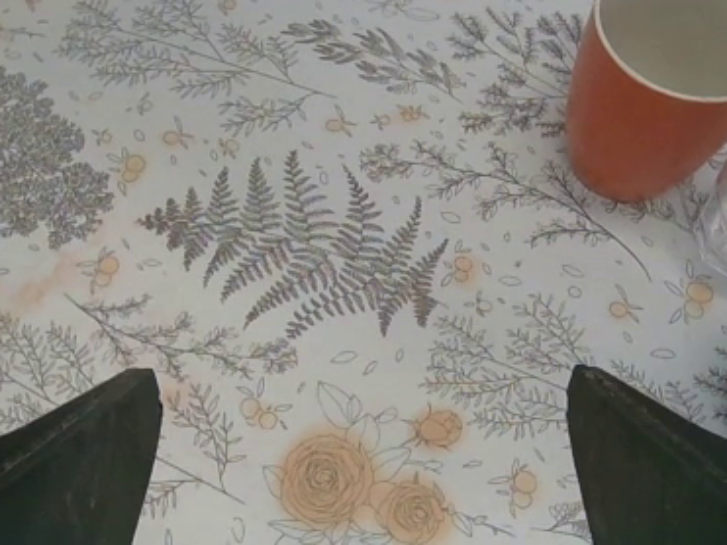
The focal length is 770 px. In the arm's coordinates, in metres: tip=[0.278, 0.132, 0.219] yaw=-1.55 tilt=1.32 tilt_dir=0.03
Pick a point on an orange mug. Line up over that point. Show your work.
Orange mug: at (684, 48)
Spot straight below the gripper: (372, 533)
Error right in the image ≈ 0.144 m
Error up in the image ≈ 0.206 m
Image right, in the arm's axes = (cos(yaw), sin(yaw)) = (cos(-1.55), sin(-1.55)) = (0.021, -1.000)
Image up, in the arm's axes = (-sin(yaw), cos(yaw)) = (1.000, 0.021)
Move = error right * image right + error up * image up = 0.144 * (0.021, -1.000) + 0.206 * (1.000, 0.021) = (0.209, -0.140) m
New position = tip + move = (0.278, 0.132) + (0.209, -0.140) = (0.487, -0.008) m
Length of the move = sqrt(0.209^2 + (-0.140)^2) = 0.252 m
Lined up already (within 0.02 m)? 0.252 >= 0.02, so no
